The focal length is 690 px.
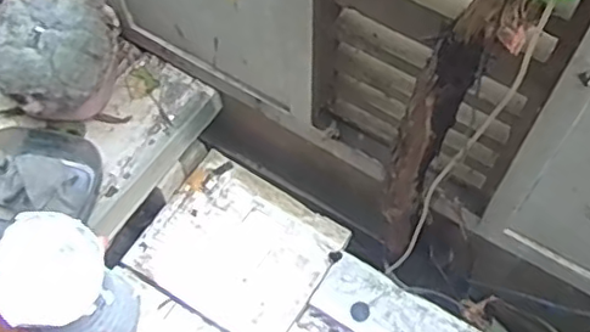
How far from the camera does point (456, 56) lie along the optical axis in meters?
0.874

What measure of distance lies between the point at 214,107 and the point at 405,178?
52.0 cm

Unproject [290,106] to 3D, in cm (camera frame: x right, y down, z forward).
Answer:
(-0.9, -11.5, 132.6)

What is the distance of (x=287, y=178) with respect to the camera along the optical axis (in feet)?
5.278

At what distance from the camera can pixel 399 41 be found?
1.064m

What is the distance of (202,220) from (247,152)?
0.718ft

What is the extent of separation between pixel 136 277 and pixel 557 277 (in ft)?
2.721

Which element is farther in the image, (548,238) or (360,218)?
(360,218)

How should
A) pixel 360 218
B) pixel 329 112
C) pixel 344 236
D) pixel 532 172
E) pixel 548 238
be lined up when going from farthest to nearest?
pixel 360 218 > pixel 344 236 > pixel 329 112 > pixel 548 238 > pixel 532 172

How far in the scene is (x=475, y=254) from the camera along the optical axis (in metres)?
1.449

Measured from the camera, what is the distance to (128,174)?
4.437 feet

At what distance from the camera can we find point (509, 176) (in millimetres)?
1101

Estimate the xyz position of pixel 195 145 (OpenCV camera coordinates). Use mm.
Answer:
(-217, -45, 1504)

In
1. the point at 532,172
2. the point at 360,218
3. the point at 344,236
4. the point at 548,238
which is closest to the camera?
the point at 532,172

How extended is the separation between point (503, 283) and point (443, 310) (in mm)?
158

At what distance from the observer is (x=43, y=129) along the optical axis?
1381 mm

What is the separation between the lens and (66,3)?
1213mm

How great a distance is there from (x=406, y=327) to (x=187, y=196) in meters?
0.534

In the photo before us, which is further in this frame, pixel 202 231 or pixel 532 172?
pixel 202 231

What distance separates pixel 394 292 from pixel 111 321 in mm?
991

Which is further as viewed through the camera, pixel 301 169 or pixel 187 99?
pixel 301 169

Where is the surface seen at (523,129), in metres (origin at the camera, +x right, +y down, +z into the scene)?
(0.341, -0.054, 1.010)

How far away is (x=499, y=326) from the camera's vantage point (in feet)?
4.923
